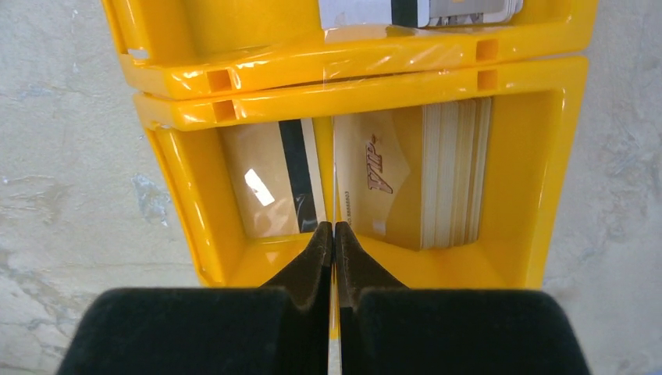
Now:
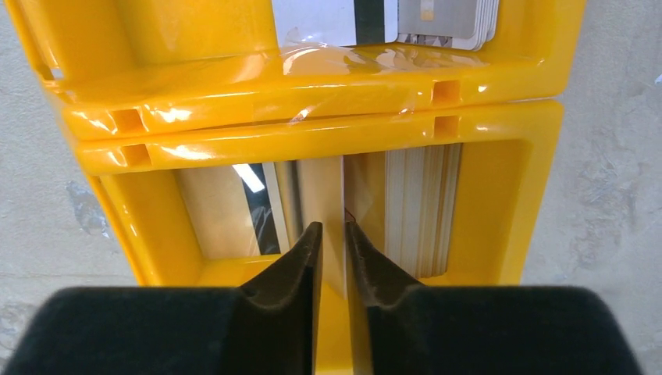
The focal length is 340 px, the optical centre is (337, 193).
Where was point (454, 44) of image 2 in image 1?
[485, 19]
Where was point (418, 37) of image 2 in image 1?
[449, 18]
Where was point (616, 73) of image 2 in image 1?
[630, 48]
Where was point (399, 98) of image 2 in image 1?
[446, 55]
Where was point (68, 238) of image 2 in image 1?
[129, 227]
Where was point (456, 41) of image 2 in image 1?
[487, 15]
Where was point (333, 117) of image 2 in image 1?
[392, 75]
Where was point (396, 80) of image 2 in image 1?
[444, 40]
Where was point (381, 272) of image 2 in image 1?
on the gripper
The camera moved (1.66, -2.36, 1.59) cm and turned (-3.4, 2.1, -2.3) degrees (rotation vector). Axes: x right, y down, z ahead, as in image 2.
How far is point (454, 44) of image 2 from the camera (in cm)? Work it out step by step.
In image 1: (485, 19)
Lens distortion: small
Without the rotation = (485, 19) rotated by (3.4, -2.1, 2.3) degrees = (482, 2)
Disparity in y = 2 − 44 = -42 px
Pixels from centre = 2 − 193 = -191 px
Depth = (focal length × move down − pixels from centre × move ahead) / disparity = (340 × (-2.36) − (-191) × 1.59) / (-42) = (-802.4 − (-303.69)) / (-42) = -498.71 / (-42) = 11.9 cm
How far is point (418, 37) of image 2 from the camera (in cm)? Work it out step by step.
In image 1: (449, 18)
Lens distortion: small
Without the rotation = (449, 18) rotated by (3.4, -2.1, 2.3) degrees = (446, -1)
Disparity in y = -1 − 37 = -38 px
Pixels from centre = -1 − 193 = -194 px
Depth = (focal length × move down − pixels from centre × move ahead) / disparity = (340 × (-2.36) − (-194) × 1.59) / (-38) = (-802.4 − (-308.46)) / (-38) = -493.94 / (-38) = 13.0 cm
